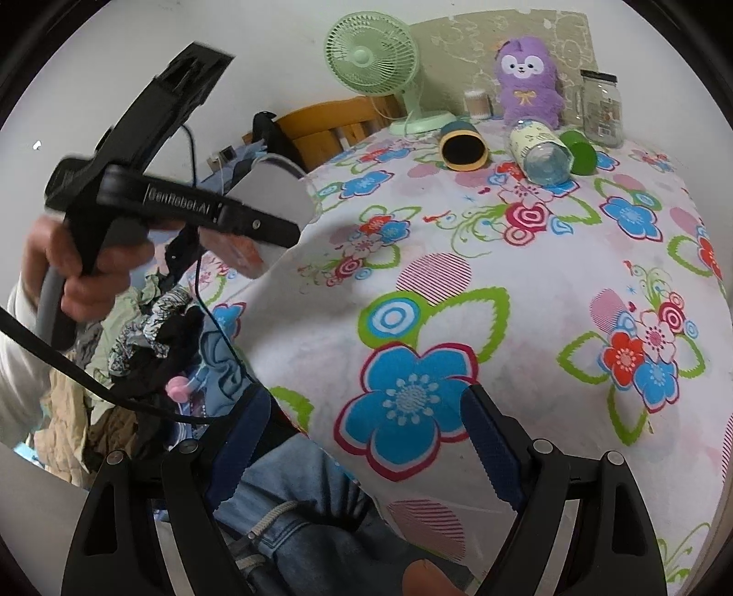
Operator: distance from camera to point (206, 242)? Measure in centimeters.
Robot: 17.2 cm
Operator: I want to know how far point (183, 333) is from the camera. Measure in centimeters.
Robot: 74.8 cm
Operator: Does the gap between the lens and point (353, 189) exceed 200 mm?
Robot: yes
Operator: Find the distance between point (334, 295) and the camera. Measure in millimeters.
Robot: 248 mm
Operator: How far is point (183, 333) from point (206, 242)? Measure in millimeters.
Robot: 741 mm
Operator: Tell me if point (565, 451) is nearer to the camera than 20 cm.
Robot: yes
